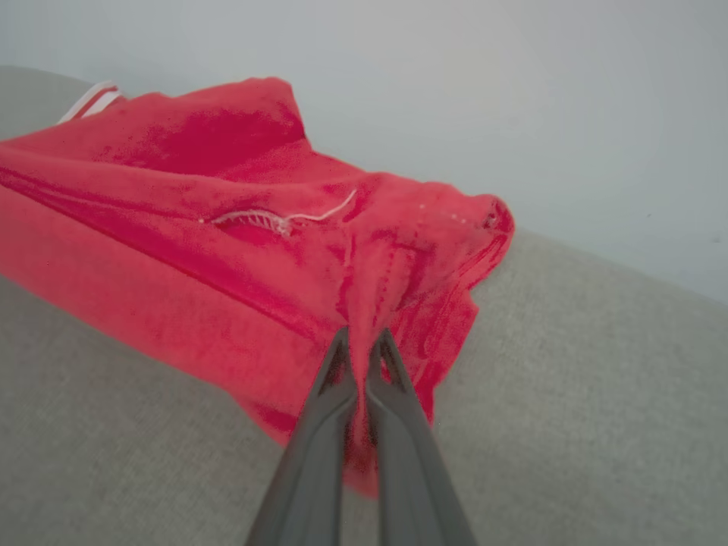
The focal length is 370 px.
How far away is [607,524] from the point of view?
13.7 cm

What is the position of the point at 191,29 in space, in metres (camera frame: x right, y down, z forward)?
(-0.204, -0.288, 0.451)

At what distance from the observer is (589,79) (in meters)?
0.34

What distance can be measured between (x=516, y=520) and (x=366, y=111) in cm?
41.4

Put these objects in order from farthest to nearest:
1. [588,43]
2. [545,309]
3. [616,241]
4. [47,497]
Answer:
1. [616,241]
2. [588,43]
3. [545,309]
4. [47,497]

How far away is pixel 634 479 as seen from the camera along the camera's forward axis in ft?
0.48

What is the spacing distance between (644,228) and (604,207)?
0.05 m

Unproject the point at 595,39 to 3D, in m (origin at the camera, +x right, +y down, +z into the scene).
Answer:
(0.190, -0.191, 0.319)

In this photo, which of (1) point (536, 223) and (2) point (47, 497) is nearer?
(2) point (47, 497)

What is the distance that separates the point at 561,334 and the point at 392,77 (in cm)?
32.3

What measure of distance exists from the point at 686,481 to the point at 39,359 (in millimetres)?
310

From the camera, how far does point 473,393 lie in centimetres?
17.2

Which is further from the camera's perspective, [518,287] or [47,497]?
[518,287]

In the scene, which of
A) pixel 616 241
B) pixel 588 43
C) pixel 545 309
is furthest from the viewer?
pixel 616 241

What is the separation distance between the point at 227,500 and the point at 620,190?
44.0 cm

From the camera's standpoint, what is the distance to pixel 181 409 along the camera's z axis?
6.57 inches

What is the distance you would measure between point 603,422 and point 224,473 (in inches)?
6.59

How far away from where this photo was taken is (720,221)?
37.2 cm

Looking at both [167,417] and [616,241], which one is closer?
[167,417]

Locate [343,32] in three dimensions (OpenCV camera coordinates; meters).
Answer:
(-0.021, -0.242, 0.391)

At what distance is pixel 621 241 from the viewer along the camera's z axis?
0.43 m

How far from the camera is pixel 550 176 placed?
0.41m

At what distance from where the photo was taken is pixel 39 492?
0.14m
